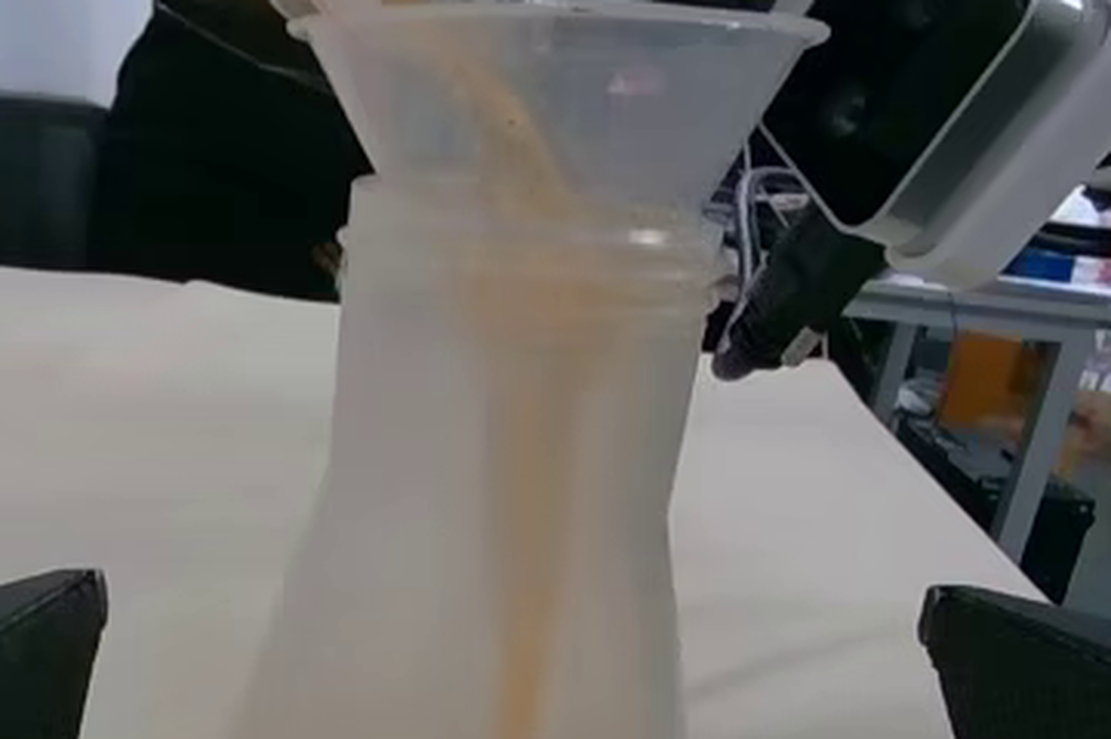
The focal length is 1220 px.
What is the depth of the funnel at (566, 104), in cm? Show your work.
True size ≈ 4.6 cm
Edges: (343, 104), (767, 104)
Apparent size = 767 - 343 = 424 px
Depth = focal length · true size / apparent size = 1220 · 4.6 / 424 = 13.2 cm
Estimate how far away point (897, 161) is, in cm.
17.0
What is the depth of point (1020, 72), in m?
0.155
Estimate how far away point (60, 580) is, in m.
0.094
